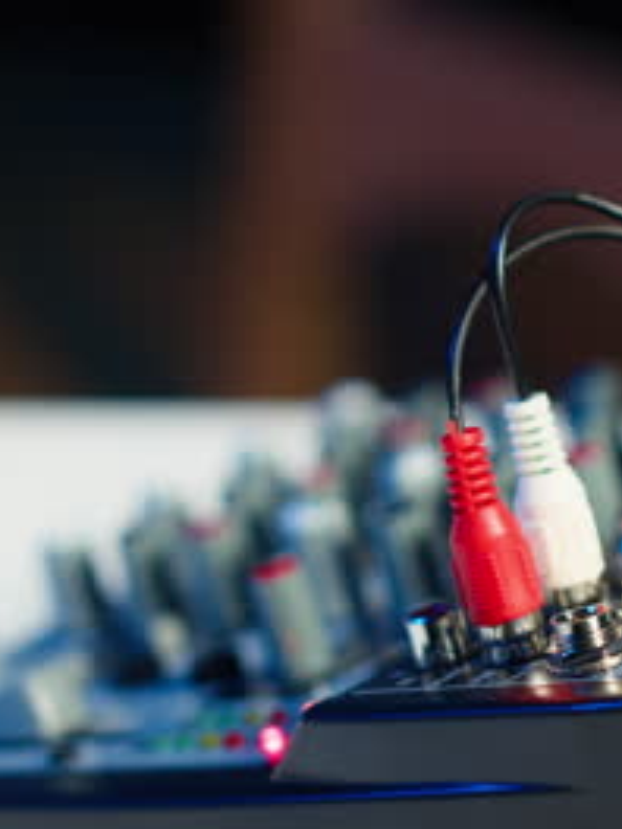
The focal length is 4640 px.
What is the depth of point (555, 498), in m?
0.654
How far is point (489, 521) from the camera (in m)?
0.645
